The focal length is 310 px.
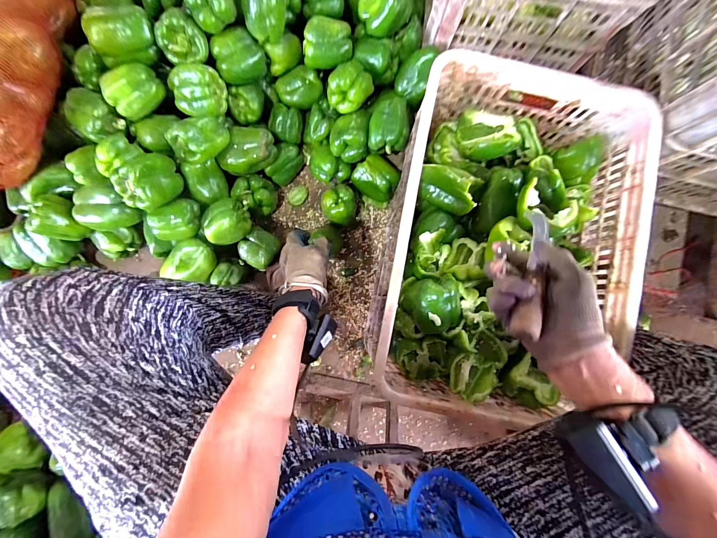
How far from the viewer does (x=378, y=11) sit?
584 mm

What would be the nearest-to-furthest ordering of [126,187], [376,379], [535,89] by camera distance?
[376,379] < [535,89] < [126,187]

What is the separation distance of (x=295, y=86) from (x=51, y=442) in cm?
66.6

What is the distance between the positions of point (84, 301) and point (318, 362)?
0.47m

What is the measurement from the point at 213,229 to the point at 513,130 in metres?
0.56

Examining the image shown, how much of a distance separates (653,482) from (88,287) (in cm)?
52.2

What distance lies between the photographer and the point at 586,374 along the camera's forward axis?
0.27 metres

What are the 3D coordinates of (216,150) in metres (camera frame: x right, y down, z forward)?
(-0.264, -0.222, 0.585)

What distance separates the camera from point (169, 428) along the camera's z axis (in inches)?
11.94

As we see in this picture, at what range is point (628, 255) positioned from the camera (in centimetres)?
46.0

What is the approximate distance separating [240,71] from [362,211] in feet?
1.18

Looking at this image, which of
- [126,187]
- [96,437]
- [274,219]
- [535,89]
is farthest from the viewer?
[274,219]

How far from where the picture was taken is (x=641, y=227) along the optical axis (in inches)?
17.83

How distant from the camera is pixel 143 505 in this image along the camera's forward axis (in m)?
0.28

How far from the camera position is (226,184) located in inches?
25.92

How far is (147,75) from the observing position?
549mm

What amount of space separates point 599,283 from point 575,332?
301mm

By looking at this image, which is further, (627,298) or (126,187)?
(126,187)

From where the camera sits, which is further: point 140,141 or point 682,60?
point 140,141

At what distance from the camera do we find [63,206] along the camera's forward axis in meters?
0.59

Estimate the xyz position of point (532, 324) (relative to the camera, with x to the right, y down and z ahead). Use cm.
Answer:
(15.9, 5.1, 28.6)

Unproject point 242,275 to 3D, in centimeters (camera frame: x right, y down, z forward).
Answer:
(-24.6, 1.3, 66.4)

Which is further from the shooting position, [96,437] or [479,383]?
[479,383]
